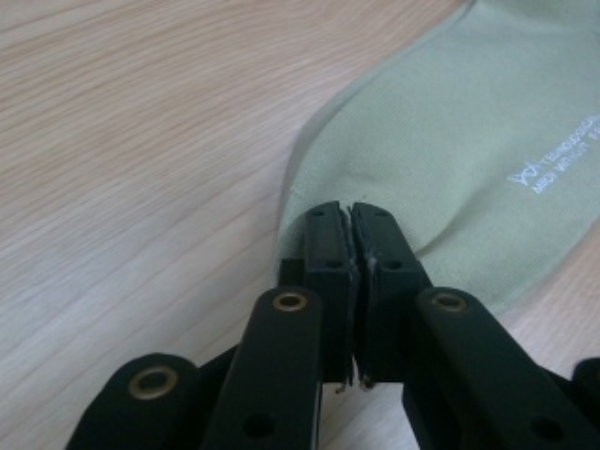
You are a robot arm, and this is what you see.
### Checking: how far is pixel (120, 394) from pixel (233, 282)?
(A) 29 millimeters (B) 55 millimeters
(B) 55 millimeters

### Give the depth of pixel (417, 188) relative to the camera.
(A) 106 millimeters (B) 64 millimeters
(A) 106 millimeters

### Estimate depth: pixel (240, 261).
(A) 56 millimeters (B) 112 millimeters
(B) 112 millimeters

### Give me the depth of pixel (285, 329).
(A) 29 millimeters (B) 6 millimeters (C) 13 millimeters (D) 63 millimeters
(D) 63 millimeters

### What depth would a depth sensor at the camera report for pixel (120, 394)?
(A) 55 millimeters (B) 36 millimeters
(A) 55 millimeters

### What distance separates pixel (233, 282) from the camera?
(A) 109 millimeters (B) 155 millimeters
(A) 109 millimeters

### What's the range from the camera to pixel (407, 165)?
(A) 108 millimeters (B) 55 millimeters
(A) 108 millimeters

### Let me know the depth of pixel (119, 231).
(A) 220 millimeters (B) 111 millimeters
(B) 111 millimeters

